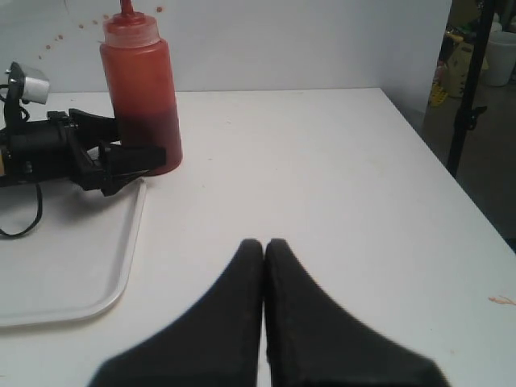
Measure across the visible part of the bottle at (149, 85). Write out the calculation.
Actual size ≈ 6.9 cm
Edge pixels: (110, 94), (172, 80)
Size in the image = √((172 - 110)² + (94 - 80)²) = 64 px
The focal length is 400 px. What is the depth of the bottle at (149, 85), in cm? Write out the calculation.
Depth = focal length × actual size / size in the image = 400 × 6.9 / 64 = 43.1 cm
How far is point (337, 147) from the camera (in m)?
0.537
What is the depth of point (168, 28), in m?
0.639
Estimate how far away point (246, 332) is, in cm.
6.7
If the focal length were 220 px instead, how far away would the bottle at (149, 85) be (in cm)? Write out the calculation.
Depth = focal length × actual size / size in the image = 220 × 6.9 / 64 = 23.7 cm
